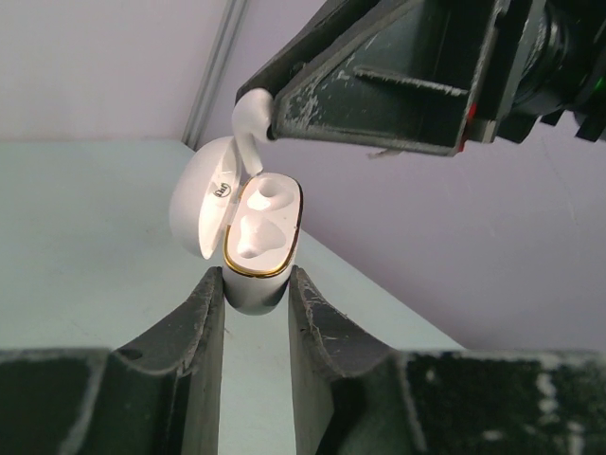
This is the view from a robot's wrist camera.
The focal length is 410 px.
* **the surface at (334, 197) or the surface at (449, 90) nearer camera:** the surface at (449, 90)
* **depth diff the surface at (474, 204) - the surface at (438, 97):** 19.3 inches
* **depth reading for the surface at (119, 195):** 22.4 inches
* **camera depth of the surface at (582, 281):** 23.9 inches
* **the surface at (430, 205) depth estimate:** 26.9 inches
